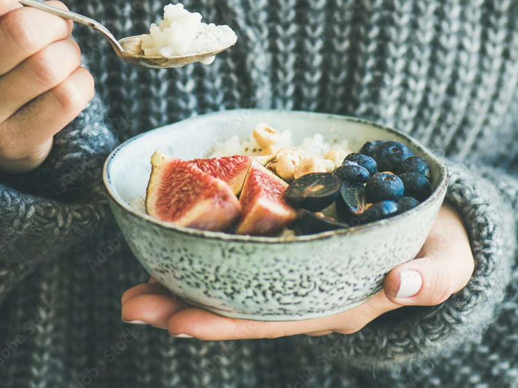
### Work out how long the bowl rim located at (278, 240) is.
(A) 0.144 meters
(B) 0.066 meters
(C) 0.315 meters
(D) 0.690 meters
(A)

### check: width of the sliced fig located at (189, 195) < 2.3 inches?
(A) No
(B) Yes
(B)

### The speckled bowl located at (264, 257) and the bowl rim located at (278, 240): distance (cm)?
1.0 centimeters

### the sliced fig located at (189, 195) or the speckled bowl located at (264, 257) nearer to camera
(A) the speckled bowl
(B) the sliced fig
(A)

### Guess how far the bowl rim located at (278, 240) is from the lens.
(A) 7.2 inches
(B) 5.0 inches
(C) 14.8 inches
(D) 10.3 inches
(D)

